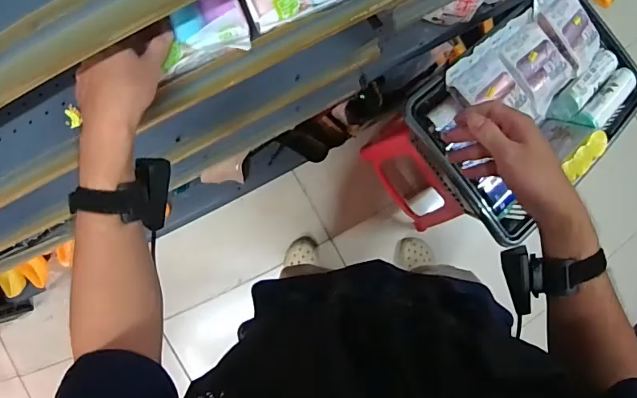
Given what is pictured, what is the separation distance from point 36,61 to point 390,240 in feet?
4.400

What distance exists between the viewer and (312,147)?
1.363 m

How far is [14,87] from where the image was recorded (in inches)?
11.49

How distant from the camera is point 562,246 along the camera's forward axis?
43.7cm

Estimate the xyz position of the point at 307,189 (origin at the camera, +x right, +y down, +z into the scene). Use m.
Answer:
(-0.033, -0.029, 1.533)

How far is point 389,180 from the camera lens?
1.453m

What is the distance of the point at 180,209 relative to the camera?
1380 mm

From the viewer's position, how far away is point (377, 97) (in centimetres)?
127.2

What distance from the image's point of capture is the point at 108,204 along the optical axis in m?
0.403

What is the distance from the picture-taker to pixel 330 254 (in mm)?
1502

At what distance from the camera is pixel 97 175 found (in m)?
0.394

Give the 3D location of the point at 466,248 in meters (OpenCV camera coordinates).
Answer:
(0.458, 0.166, 1.493)

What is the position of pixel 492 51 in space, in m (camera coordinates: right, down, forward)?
(0.326, -0.259, 0.844)
